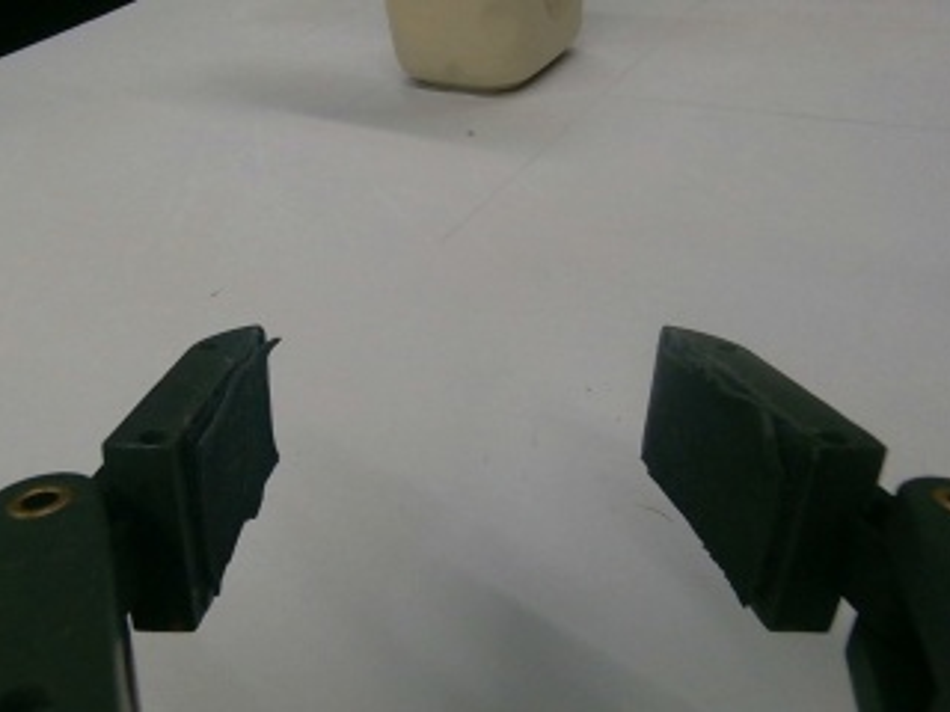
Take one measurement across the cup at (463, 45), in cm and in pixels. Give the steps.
Actual span: about 8.9 cm
Edge pixels: (393, 45), (571, 45)
Apparent span = 571 - 393 = 178 px
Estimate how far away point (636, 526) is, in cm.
13.8
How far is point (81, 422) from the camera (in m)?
0.19
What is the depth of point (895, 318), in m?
0.17
